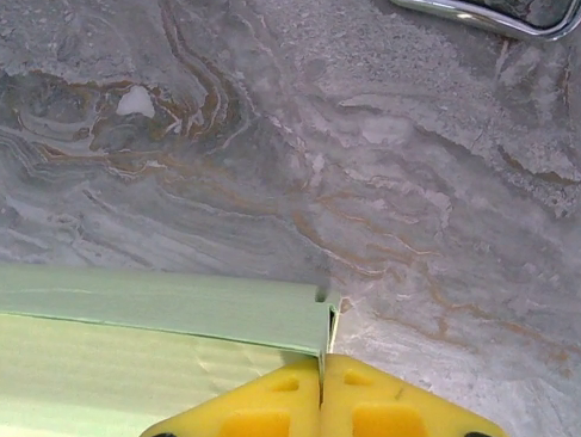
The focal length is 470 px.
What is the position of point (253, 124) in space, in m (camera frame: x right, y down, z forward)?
(-0.019, -0.048, 0.240)

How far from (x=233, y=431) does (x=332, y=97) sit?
0.191 meters

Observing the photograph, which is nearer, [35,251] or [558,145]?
[558,145]

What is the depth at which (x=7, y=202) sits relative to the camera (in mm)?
253

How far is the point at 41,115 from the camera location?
26.0 cm

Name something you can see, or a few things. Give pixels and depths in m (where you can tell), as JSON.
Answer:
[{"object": "metal handle", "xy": [475, 10], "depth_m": 0.222}, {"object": "box", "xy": [111, 338]}]

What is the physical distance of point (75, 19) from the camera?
27.0cm

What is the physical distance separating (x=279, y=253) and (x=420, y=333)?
2.93 inches

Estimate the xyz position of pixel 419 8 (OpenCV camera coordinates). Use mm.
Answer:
(66, -108, 232)

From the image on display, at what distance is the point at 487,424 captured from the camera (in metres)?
0.065

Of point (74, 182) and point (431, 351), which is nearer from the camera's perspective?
point (431, 351)

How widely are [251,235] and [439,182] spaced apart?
0.310 feet

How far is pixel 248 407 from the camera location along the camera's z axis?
0.241 ft

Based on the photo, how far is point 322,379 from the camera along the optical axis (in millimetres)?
82

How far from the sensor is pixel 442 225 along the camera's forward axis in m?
0.216

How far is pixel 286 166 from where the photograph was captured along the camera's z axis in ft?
0.764

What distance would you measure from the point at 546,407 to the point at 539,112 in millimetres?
135

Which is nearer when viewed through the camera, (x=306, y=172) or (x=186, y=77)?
(x=306, y=172)
